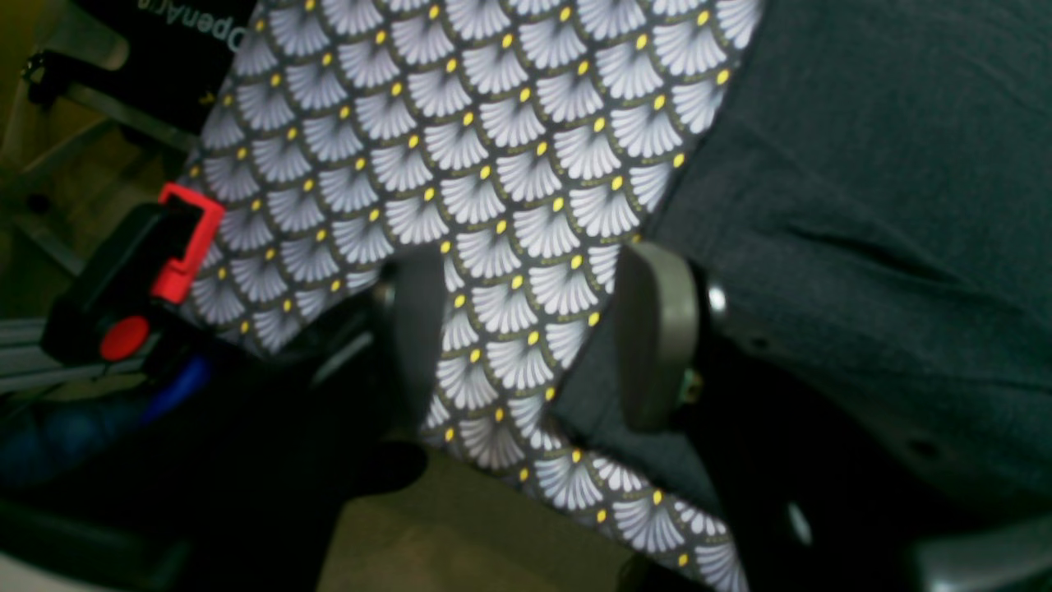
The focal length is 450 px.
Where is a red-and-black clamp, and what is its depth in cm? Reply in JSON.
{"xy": [133, 282], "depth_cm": 21.6}
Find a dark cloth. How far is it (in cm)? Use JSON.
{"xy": [860, 202], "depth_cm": 18.7}
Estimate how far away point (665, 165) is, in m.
0.199
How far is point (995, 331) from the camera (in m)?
0.179
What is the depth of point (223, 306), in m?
0.229
